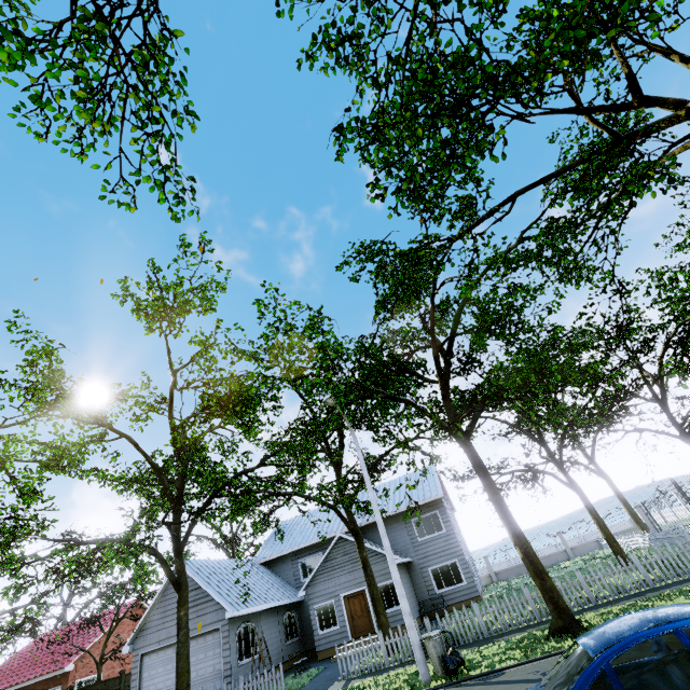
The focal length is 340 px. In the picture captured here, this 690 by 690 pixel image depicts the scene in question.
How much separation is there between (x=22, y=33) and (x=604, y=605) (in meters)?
19.6

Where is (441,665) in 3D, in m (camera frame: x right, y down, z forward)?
(2.83, 9.41, 10.12)

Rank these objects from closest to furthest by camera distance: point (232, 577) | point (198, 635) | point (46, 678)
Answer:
point (198, 635), point (232, 577), point (46, 678)

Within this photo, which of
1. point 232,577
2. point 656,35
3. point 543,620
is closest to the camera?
point 656,35

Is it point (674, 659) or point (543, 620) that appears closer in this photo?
point (674, 659)

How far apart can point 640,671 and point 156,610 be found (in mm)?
23311

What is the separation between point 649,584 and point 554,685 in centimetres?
1201

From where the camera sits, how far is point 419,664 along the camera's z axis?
33.3ft

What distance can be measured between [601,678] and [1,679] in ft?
130

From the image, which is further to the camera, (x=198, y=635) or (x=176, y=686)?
(x=198, y=635)

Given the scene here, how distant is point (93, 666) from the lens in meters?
24.4

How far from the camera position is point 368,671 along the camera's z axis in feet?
44.3

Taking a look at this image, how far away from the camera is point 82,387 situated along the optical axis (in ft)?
49.5

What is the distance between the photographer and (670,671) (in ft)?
13.9

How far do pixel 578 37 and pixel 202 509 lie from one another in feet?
58.4

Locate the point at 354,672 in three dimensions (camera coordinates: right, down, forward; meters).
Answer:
(0.36, 12.94, 13.65)

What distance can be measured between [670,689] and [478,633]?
36.0 feet

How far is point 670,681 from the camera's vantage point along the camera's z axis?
14.0ft

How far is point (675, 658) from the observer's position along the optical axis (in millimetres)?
3910

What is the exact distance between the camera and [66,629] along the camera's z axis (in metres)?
29.0

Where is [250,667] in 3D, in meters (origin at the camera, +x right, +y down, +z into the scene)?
(-4.88, 16.70, 17.84)

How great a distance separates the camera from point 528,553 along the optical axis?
11.2m

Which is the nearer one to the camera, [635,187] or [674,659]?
[674,659]
